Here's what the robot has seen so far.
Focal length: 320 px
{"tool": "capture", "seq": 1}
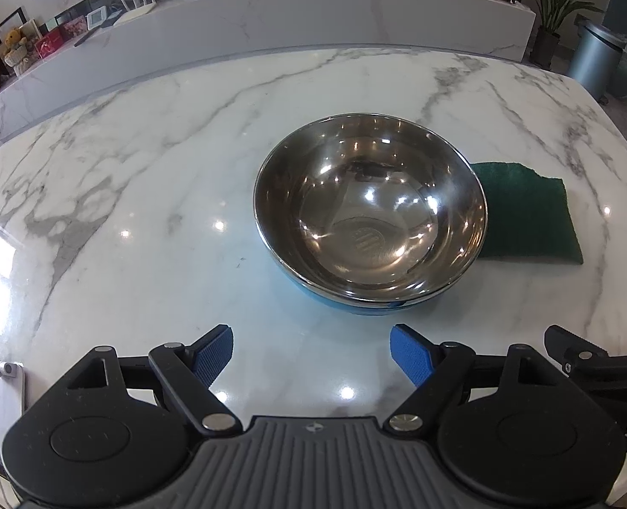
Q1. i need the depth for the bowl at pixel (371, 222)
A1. 18.9 centimetres

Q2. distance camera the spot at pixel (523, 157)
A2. 27.0 centimetres

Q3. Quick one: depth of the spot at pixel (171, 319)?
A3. 21.0 centimetres

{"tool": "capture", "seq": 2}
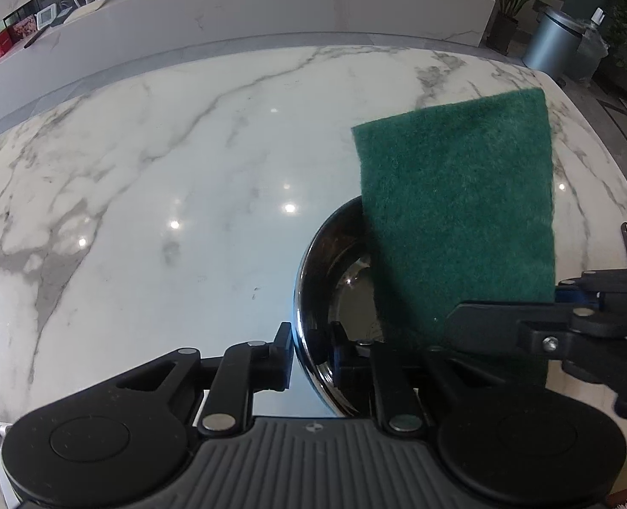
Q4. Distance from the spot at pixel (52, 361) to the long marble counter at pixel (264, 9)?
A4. 133.7 centimetres

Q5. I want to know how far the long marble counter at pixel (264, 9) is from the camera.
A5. 98.5 centimetres

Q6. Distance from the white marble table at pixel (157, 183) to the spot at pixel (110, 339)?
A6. 14.0 centimetres

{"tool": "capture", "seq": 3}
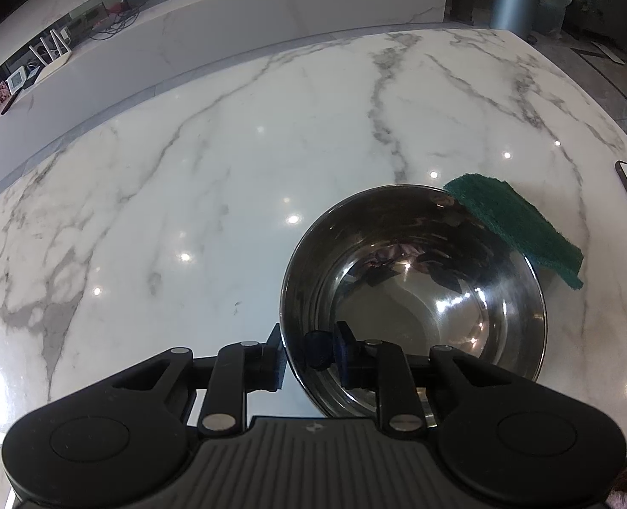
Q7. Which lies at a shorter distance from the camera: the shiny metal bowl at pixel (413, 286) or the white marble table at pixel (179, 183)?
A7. the shiny metal bowl

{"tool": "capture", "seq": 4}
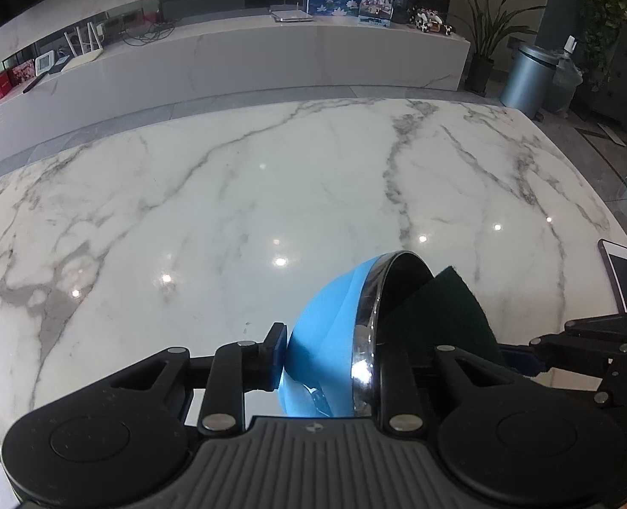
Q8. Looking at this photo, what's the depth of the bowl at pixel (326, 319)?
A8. 11.9 centimetres

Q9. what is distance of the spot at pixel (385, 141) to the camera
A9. 38.1 centimetres

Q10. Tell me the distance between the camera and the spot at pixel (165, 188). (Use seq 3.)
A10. 27.2 centimetres

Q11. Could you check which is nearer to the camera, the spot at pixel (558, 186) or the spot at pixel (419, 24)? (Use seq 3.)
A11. the spot at pixel (558, 186)

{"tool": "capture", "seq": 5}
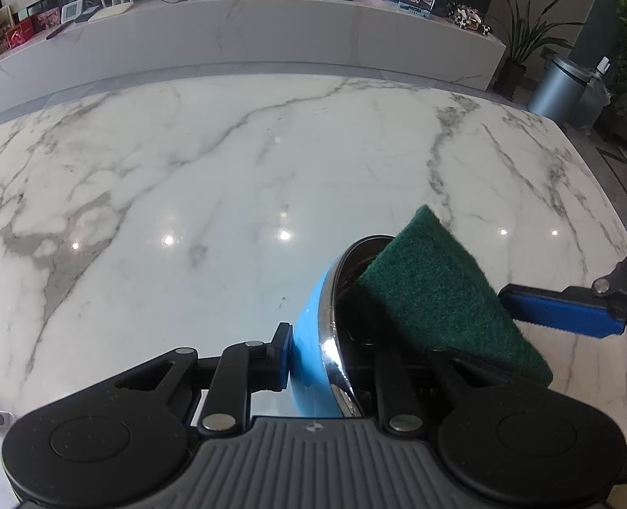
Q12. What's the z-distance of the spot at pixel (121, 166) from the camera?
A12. 27.3 centimetres

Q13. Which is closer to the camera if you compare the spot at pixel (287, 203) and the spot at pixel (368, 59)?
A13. the spot at pixel (287, 203)

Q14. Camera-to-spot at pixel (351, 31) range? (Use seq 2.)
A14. 114.2 centimetres

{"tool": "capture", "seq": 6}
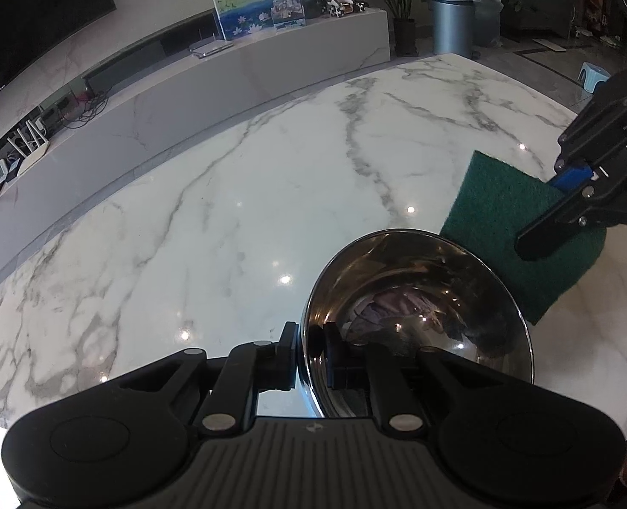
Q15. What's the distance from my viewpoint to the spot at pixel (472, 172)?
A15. 14.2 centimetres

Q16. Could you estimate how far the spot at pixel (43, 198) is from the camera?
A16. 103.8 centimetres

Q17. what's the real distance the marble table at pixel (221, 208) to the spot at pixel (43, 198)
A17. 134.0 centimetres

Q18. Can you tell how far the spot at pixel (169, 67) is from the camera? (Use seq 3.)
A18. 107.0 centimetres

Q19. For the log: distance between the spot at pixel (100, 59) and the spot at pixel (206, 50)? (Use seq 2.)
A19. 49.7 centimetres

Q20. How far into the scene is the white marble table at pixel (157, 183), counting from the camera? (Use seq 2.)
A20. 25.4 centimetres

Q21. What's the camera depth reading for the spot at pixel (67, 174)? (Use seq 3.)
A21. 30.8 centimetres

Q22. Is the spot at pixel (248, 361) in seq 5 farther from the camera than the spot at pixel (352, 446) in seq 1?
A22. yep

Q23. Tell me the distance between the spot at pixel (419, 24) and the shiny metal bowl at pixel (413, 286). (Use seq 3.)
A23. 161.7 centimetres

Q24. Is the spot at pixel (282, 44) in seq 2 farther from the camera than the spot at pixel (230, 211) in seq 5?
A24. yep

